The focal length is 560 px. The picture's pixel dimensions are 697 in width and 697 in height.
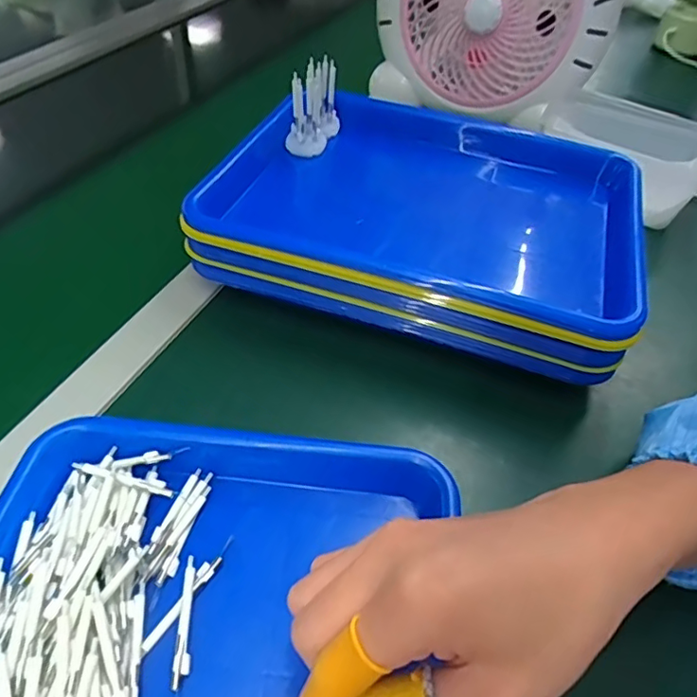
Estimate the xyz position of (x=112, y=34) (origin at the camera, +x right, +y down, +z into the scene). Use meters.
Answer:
(-0.526, -0.699, 1.241)

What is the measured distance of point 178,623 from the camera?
0.272 meters

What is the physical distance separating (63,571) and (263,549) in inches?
3.90

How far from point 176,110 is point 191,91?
0.062 meters

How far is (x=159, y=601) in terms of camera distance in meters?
0.284

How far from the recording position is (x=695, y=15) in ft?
2.195

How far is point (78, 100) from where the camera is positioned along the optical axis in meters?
1.366

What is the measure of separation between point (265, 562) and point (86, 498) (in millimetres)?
103

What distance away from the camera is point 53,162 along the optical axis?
150.8cm

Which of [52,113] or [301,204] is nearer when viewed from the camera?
[301,204]

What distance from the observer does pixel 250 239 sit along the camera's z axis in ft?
1.276

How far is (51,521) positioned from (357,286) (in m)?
0.231

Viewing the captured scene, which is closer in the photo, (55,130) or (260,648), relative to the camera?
(260,648)

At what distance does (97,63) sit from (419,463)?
1.367 meters

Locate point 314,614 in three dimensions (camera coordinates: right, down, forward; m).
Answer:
(-0.013, 0.104, 0.217)

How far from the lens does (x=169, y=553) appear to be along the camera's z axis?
298 mm

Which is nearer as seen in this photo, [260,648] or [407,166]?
[260,648]

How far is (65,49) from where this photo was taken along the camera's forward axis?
126.8cm

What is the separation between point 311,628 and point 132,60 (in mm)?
1412

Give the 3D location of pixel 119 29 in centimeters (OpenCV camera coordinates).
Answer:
(-50.3, -70.0, 122.5)

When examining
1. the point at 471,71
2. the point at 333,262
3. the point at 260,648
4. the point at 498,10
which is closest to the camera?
the point at 260,648

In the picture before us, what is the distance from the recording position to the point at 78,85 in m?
1.341

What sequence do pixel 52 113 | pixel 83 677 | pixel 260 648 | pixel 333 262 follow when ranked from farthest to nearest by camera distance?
pixel 52 113 > pixel 333 262 > pixel 260 648 > pixel 83 677
